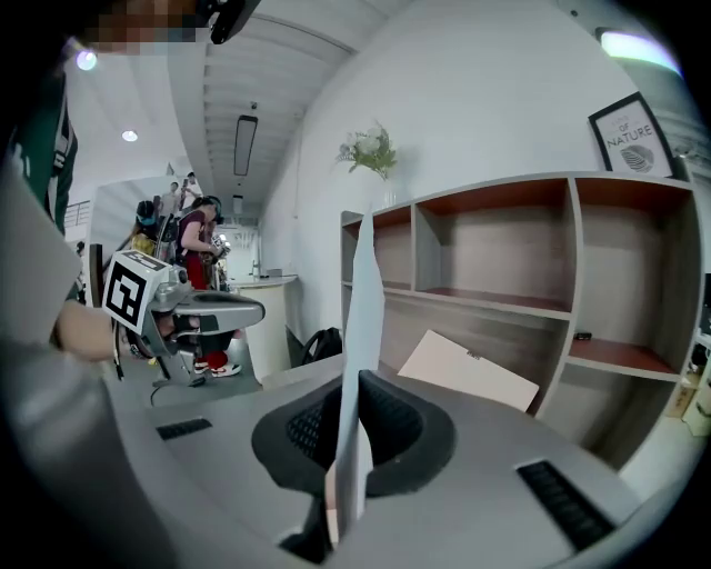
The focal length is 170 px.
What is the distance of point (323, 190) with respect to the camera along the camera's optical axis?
101.2cm

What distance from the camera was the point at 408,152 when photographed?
0.500 meters

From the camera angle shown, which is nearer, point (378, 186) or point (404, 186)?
point (404, 186)

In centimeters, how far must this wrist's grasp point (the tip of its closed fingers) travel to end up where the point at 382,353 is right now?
62.1

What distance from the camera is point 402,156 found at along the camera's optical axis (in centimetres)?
51.9

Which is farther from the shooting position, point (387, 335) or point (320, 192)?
point (320, 192)

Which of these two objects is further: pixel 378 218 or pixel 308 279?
pixel 308 279

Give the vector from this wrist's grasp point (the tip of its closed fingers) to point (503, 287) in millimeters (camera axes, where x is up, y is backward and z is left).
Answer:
(49, -222, -351)

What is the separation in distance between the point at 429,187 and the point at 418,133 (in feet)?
0.744

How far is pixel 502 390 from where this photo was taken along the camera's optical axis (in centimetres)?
24.2

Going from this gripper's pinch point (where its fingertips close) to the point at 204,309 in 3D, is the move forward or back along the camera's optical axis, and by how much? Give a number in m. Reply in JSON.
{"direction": "forward", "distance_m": 0.043}

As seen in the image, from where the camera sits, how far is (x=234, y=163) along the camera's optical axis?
164.4 centimetres

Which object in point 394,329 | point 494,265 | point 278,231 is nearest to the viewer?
point 494,265

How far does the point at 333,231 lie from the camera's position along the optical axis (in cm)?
93.1

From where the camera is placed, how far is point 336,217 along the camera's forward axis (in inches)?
35.51

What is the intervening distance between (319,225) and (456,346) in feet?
3.406

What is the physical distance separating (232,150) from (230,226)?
7.496ft

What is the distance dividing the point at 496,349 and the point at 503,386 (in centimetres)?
11.5

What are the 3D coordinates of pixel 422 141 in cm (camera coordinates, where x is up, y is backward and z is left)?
(48.9, -44.7, -21.3)

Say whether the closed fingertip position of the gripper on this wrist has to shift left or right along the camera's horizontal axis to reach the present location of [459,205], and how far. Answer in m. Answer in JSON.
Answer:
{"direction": "right", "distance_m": 0.242}

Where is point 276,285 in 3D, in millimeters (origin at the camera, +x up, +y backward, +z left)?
(3, -1074, 572)

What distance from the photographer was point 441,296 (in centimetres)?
33.5

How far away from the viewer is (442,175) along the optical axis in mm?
419

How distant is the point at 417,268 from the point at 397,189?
357mm

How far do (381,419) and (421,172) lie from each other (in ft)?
2.052

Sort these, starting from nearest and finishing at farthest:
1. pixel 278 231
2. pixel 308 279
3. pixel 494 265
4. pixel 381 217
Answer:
pixel 494 265
pixel 381 217
pixel 308 279
pixel 278 231

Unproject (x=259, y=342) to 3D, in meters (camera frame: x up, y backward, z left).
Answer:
(-0.400, -1.033, 0.699)
